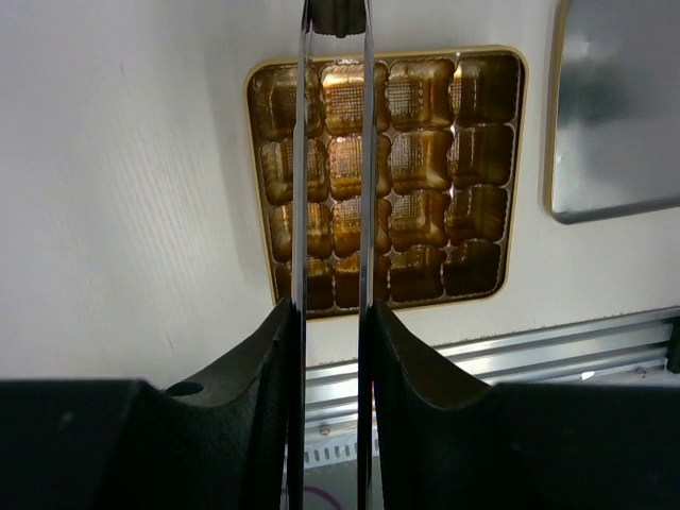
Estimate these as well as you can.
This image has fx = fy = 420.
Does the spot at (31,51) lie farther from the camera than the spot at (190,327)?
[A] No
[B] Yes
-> A
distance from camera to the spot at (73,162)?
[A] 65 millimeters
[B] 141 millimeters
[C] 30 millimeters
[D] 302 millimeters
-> D
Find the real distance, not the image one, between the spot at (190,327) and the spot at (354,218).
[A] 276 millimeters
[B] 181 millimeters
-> B
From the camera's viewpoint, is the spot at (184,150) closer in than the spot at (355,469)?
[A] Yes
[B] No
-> A
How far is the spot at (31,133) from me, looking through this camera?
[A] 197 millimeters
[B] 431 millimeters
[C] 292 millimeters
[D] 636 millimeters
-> C
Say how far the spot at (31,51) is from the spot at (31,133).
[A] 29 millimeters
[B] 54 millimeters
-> B
